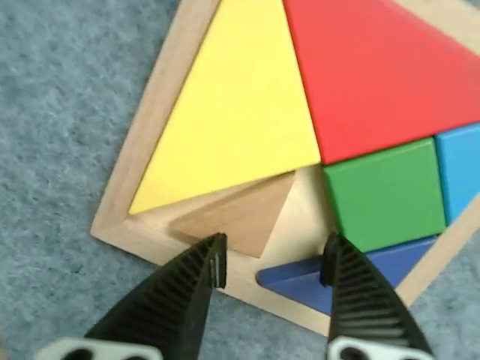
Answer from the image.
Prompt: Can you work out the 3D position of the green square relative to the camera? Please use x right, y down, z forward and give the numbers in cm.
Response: [4.5, 0.4, 11.0]

